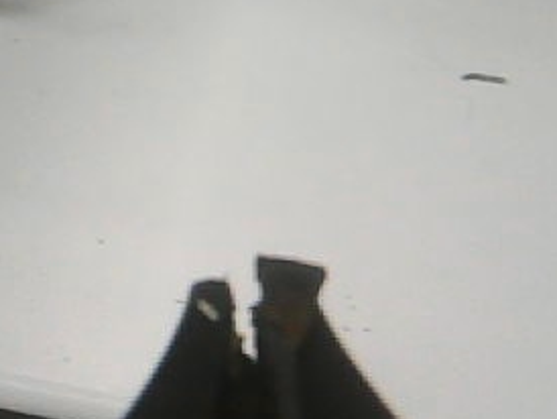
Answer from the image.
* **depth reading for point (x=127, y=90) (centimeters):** 34.8
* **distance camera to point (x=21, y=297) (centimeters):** 33.0
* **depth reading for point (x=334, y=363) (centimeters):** 9.5
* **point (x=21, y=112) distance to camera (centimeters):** 34.4
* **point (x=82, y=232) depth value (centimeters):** 33.6
